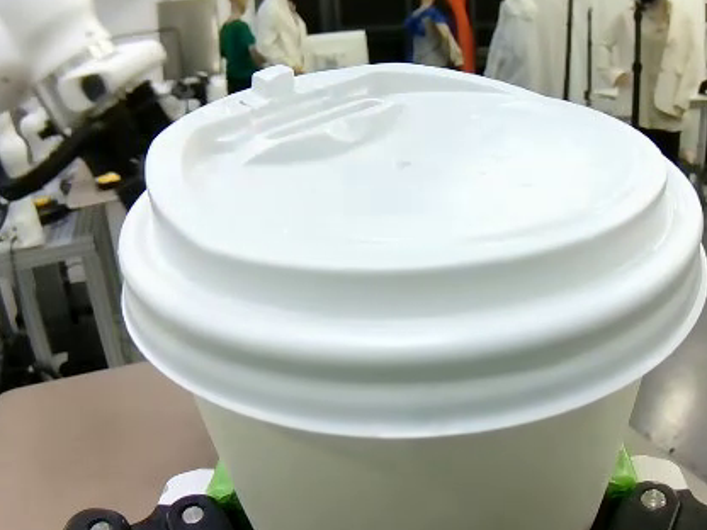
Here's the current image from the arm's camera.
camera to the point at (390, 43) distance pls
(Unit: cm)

647.0 cm

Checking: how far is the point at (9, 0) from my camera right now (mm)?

436 mm

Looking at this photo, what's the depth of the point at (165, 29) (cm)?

589.4 cm

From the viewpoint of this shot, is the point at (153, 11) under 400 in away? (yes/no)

yes

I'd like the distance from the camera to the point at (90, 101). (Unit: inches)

18.4 in

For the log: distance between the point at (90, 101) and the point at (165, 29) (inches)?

241.6 in

